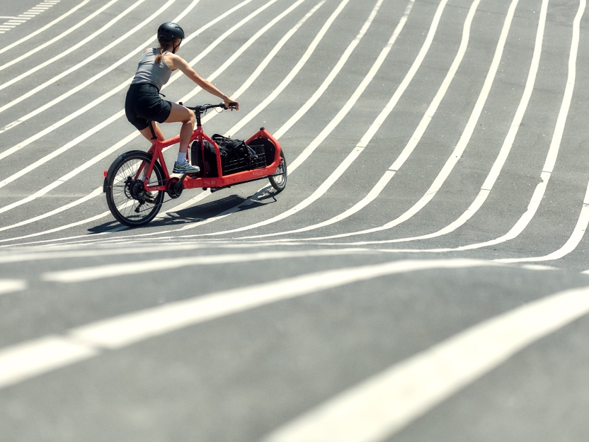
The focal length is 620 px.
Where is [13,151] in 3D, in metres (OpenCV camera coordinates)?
(-4.36, -1.07, 9.56)

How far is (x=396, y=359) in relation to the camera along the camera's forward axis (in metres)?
2.16

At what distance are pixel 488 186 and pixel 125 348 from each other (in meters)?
7.53

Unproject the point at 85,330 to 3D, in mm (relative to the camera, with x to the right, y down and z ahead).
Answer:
(-743, 388, 2191)

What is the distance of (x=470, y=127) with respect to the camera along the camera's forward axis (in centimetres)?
1075

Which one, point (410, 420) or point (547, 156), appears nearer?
point (410, 420)

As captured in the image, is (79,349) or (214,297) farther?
(214,297)

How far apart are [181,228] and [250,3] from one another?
10.9 metres

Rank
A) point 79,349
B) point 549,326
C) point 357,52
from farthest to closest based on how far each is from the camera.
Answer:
1. point 357,52
2. point 549,326
3. point 79,349

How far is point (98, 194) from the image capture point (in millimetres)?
8217

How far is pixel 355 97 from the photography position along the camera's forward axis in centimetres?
1186

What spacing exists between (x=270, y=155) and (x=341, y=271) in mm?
5365

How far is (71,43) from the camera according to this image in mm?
14215

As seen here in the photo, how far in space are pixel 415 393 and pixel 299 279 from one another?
118cm

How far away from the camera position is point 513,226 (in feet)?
24.4

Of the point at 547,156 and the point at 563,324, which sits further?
the point at 547,156

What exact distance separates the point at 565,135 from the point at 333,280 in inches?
347

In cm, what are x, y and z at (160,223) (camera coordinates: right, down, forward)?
(-159, 3, 731)

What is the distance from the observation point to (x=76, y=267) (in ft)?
10.2

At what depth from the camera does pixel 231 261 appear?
3.42m

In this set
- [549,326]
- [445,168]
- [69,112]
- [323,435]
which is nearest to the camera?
[323,435]

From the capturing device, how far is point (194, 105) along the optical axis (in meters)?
11.2

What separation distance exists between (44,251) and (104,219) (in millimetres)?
3547
